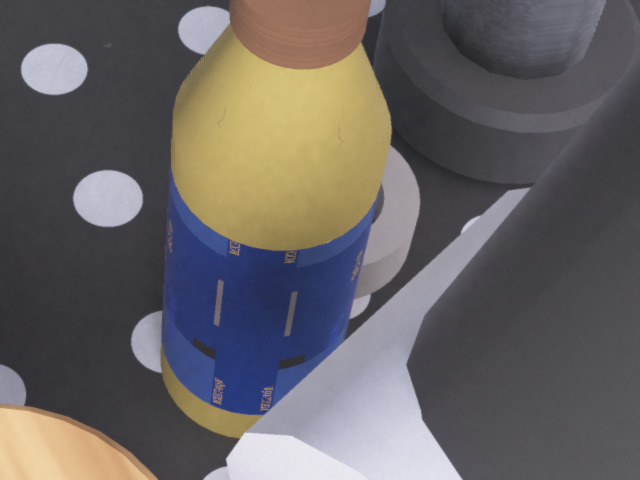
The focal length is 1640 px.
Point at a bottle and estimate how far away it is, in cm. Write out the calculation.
Position in the image: (268, 205)
Edge pixels: (168, 211), (371, 222)
Apparent span = sqrt((371 - 168)**2 + (222 - 211)**2) = 203 px
Actual span ~ 5.0 cm
Depth = focal length * actual span / apparent span = 1640 * 5.0 / 203 = 40.4 cm
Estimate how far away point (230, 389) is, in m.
0.446
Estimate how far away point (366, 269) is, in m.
0.486
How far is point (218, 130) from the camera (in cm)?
36.8
